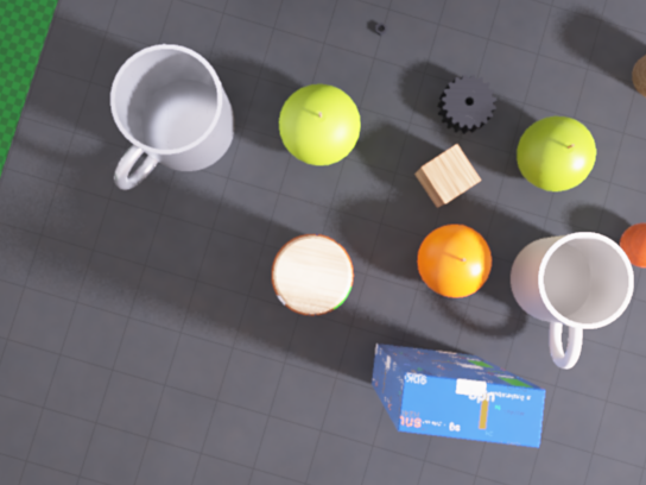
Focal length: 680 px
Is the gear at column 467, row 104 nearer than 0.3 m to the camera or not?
No.
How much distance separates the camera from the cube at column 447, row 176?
Approx. 0.589 m.
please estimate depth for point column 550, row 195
Approx. 0.628 m.
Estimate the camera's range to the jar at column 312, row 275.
Approx. 0.508 m.
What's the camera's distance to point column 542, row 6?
Approx. 0.636 m.
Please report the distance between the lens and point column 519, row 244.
Approx. 0.625 m.
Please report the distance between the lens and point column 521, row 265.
Approx. 0.597 m.
